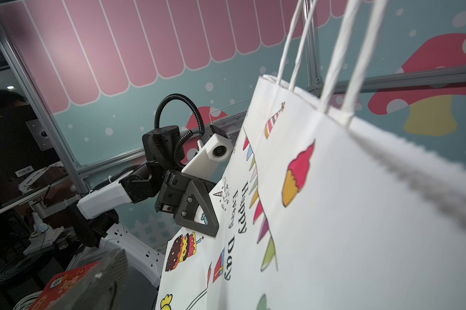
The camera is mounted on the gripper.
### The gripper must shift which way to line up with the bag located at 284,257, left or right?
Right

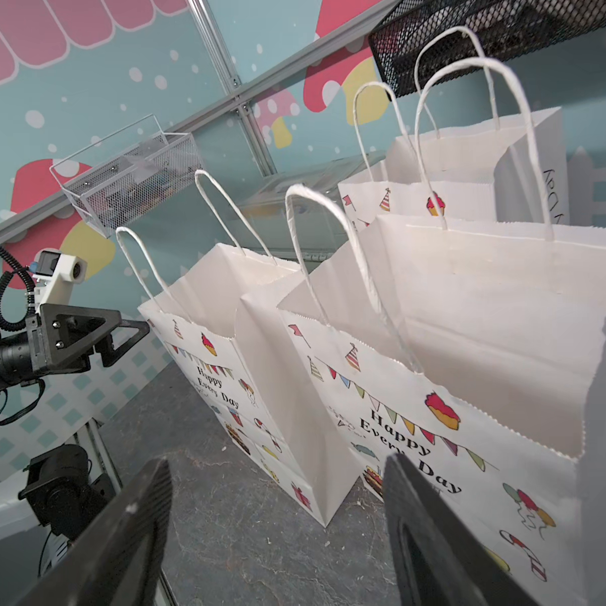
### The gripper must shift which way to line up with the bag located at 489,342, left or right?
Right

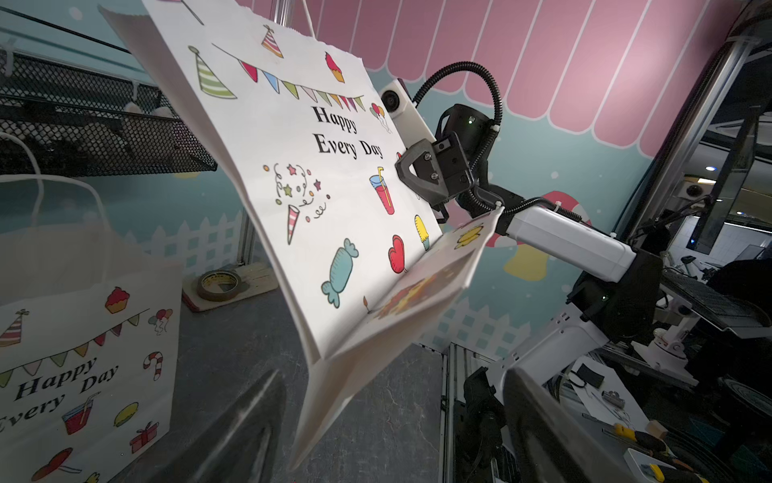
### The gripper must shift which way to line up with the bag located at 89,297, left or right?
Left

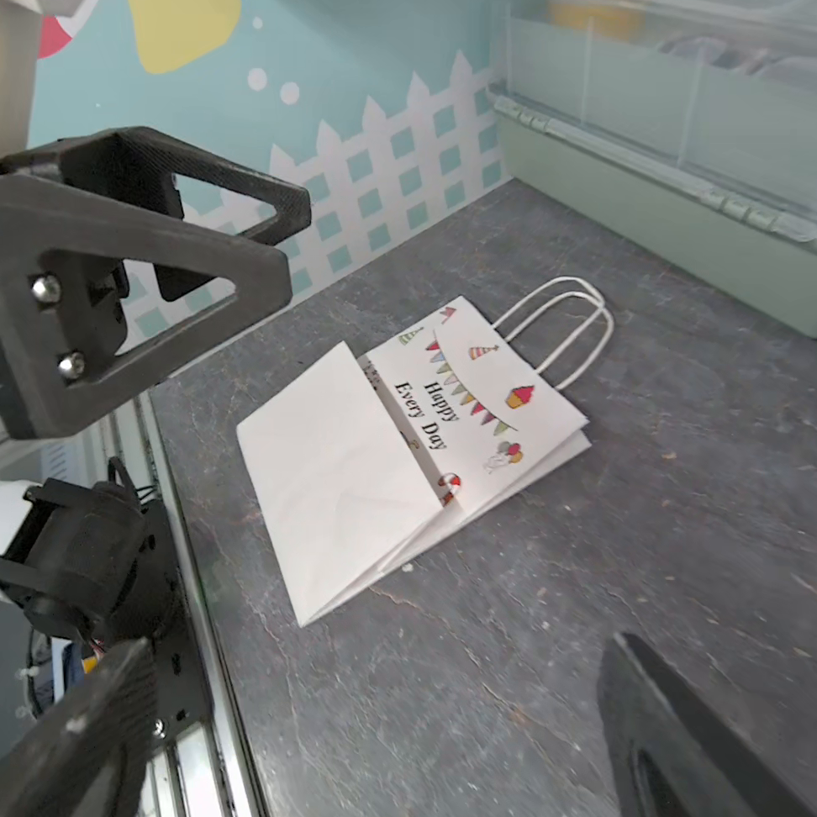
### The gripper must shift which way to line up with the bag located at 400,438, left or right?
Right

